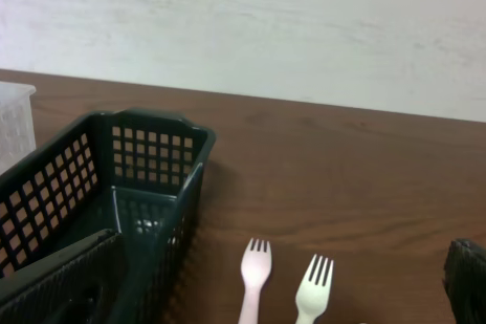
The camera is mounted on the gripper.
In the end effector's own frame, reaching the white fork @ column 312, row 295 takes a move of 24 millimeters to the right, 164 millimeters down and 129 millimeters forward.
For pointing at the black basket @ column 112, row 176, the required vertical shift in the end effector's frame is down.
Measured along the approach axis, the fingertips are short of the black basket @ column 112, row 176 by 226 millimeters.
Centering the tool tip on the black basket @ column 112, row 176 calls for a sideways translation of 176 millimeters to the left.
